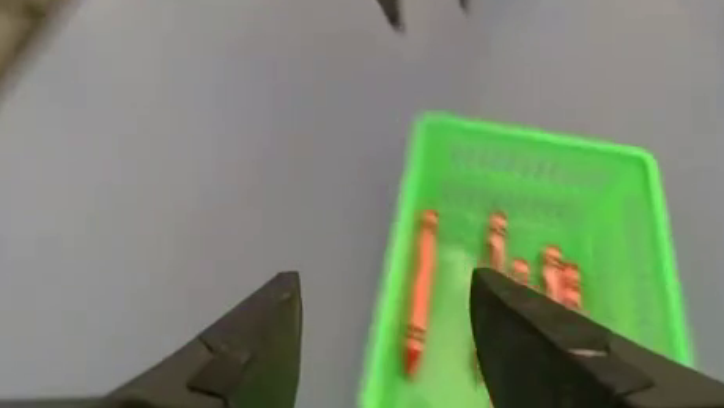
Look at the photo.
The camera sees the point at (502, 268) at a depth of 27 cm.
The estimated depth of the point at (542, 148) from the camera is 25 cm.
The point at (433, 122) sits 25 cm from the camera.
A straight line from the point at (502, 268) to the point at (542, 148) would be 6 cm long.
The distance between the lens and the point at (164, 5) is 40 cm.
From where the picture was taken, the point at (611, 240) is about 26 cm away.
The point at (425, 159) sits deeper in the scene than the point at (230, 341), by 19 cm.
